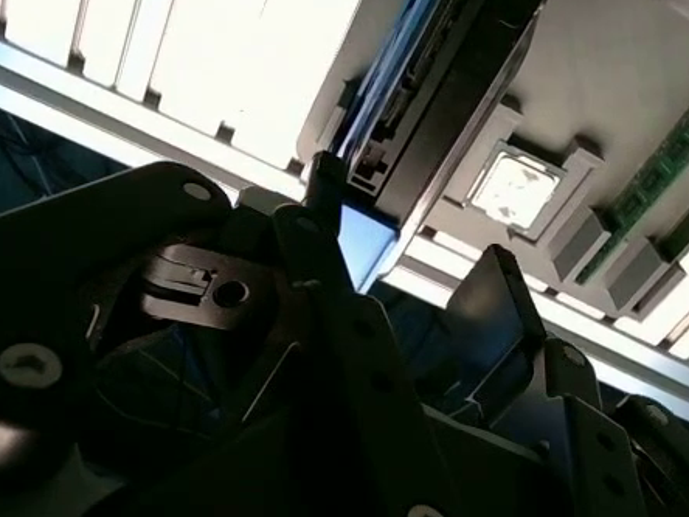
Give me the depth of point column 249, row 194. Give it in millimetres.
120 mm

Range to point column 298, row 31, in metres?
0.290 m

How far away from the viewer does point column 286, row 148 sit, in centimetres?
31.9 cm

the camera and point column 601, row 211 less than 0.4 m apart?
yep

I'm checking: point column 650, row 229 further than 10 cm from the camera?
yep

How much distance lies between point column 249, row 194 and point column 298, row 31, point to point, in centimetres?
19.3 cm

